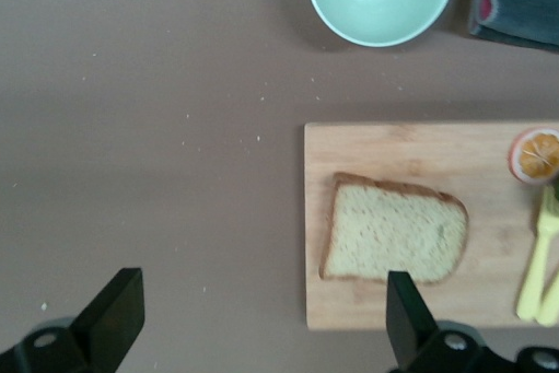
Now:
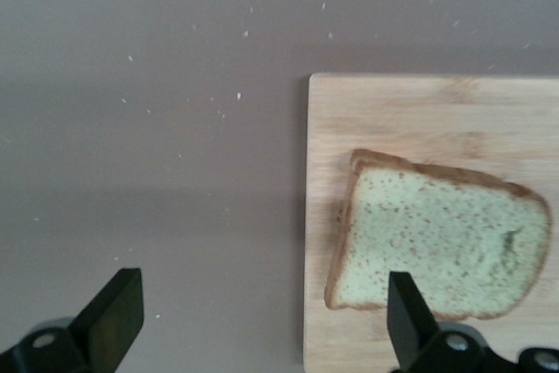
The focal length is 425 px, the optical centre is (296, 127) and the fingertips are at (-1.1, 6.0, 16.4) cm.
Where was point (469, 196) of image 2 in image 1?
[411, 202]
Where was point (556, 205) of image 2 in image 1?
[473, 206]
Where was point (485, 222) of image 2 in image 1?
[423, 219]
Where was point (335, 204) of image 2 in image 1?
[323, 208]
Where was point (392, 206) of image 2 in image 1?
[360, 209]
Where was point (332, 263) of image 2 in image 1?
[322, 248]
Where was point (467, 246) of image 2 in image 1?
[412, 235]
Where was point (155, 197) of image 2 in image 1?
[203, 206]
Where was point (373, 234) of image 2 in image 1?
[349, 228]
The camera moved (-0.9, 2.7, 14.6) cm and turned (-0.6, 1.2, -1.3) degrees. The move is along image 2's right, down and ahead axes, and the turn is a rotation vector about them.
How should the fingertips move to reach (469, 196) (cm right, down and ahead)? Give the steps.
Same point in image 1: (411, 202)
Lens distortion: small
Without the rotation = (411, 202) rotated by (0.6, -1.2, 1.3) degrees = (400, 199)
Shift in x = 400 − 469 = -69 px
Pixels from centre = 400 − 296 = 104 px
Depth = (focal length × move right − pixels from centre × move ahead) ÷ shift = (425 × (-0.9) − 104 × 14.6) ÷ (-69) = (-382.5 − 1518.4) ÷ (-69) = -1900.9 ÷ (-69) = 27.5 cm
Right of the camera = (x − centre x) × depth ÷ focal length = (469 − 296) × 27.5 ÷ 425 = 11.2 cm
Down from the camera = (y − centre y) × depth ÷ focal length = (196 − 127) × 27.5 ÷ 425 = 4.5 cm
Offset = (right, down, depth) − fingertips = (11.2, 4.5, 27.5) − (-1.1, 6.0, 16.4) = (12.3, -1.5, 11.1) cm
Would closing now pinch that exact spot? no
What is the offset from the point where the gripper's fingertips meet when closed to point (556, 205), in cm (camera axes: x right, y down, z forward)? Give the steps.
Same point in image 1: (473, 206)
Lens distortion: small
Without the rotation = (473, 206) rotated by (0.6, -1.2, 1.3) degrees = (461, 205)
Shift in x = 461 − 556 = -95 px
Pixels from centre = 461 − 296 = 165 px
Depth = (focal length × move right − pixels from centre × move ahead) ÷ shift = (425 × (-0.9) − 165 × 14.6) ÷ (-95) = (-382.5 − 2409) ÷ (-95) = -2791.5 ÷ (-95) = 29.4 cm
Right of the camera ≈ 18.2 cm
Down from the camera ≈ 5.4 cm
Offset = (right, down, depth) − fingertips = (18.2, 5.4, 29.4) − (-1.1, 6.0, 16.4) = (19.3, -0.6, 13.0) cm
Would closing now pinch that exact spot? no
